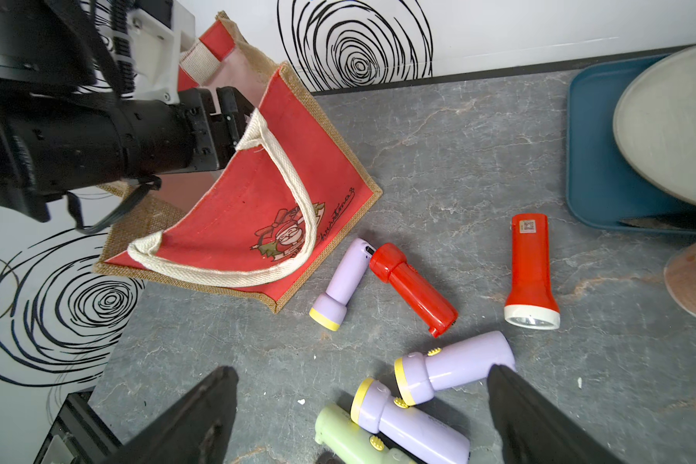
fingertip-to-red flashlight at [388, 263] lateral offset: 2.9 cm right
camera depth of the red flashlight at [388, 263]: 33.1 cm
